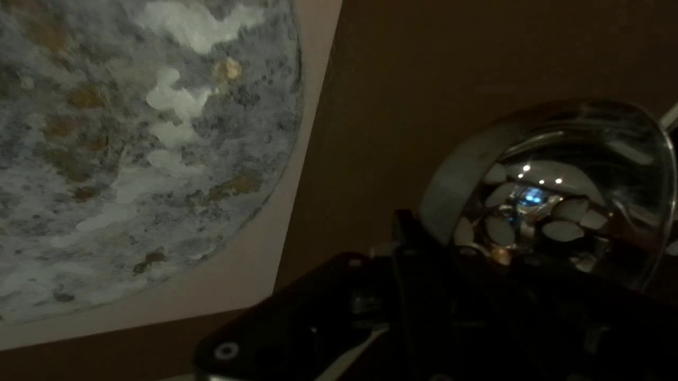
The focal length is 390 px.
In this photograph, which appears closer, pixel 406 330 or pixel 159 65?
pixel 406 330

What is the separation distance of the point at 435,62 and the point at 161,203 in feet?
1.16

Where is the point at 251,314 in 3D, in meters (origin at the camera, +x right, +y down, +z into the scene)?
(-0.022, 0.030, 0.095)

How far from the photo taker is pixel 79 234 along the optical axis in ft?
1.37

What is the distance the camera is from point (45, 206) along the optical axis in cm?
38.6

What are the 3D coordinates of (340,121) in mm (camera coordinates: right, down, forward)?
(0, -82, 458)

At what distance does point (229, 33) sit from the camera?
0.35 meters

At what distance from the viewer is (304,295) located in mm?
103

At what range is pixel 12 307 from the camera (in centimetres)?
44.4

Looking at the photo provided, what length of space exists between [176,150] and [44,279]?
0.723ft

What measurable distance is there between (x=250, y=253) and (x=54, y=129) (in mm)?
273

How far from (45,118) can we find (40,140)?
0.02m

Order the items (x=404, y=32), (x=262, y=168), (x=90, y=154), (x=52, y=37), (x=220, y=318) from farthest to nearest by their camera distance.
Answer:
(x=220, y=318) → (x=262, y=168) → (x=404, y=32) → (x=90, y=154) → (x=52, y=37)

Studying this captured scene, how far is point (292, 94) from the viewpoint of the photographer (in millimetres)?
411

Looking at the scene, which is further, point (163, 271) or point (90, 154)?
point (163, 271)

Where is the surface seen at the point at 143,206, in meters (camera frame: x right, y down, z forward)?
(-0.217, 0.016, 0.426)

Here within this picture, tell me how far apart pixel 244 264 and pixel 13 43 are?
0.35 meters

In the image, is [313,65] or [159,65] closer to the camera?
[159,65]

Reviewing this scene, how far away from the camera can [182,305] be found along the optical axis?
55.0cm

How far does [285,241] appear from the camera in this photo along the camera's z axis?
54.9 cm

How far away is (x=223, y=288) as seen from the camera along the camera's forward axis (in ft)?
1.85

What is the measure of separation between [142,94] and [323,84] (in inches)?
6.97

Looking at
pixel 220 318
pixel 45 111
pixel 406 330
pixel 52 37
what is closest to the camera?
pixel 406 330
